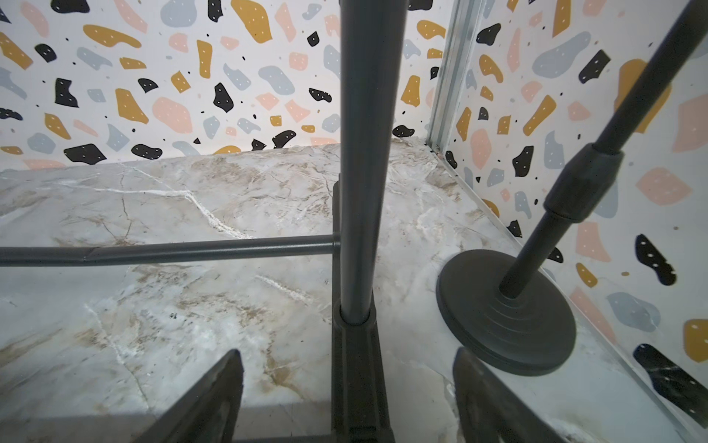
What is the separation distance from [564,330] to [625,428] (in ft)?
0.20

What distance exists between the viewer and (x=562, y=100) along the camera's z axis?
0.29 metres

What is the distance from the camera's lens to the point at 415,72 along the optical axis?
18.11 inches

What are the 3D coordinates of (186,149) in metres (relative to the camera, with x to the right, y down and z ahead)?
(-0.308, -0.124, 0.469)

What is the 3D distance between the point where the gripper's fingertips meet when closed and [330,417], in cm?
11.2

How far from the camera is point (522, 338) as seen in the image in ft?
0.67

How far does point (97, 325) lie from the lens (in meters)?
0.22

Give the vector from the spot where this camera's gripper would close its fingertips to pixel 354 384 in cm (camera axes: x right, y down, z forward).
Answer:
(0.3, 4.6, 6.2)

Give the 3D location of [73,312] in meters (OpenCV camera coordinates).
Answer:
(-0.256, 0.080, 0.230)

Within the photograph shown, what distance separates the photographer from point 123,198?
355 millimetres

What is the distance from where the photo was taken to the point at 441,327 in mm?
221

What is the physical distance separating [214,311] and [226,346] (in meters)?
0.04

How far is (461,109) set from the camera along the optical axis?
1.522 feet

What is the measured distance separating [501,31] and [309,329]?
45.5 centimetres

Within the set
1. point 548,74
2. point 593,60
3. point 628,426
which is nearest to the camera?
point 628,426

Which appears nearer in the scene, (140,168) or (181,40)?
(181,40)

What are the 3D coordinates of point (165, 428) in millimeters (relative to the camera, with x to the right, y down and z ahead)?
(-45, 47, 60)

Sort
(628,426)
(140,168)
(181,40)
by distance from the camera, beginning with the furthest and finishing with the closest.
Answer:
(140,168), (181,40), (628,426)

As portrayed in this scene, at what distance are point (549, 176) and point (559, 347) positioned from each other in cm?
20.4

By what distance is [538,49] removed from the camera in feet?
1.02

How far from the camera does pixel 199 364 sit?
19.9 cm

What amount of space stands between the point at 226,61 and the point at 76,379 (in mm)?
411

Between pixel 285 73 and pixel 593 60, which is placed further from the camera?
pixel 285 73

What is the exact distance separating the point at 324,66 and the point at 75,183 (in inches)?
16.85

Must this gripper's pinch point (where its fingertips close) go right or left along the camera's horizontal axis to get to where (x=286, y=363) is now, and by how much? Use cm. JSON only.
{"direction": "left", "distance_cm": 5.1}

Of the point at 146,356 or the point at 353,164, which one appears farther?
the point at 146,356

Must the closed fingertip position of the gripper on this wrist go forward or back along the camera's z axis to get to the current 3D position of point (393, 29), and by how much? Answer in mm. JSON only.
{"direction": "back", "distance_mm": 19}
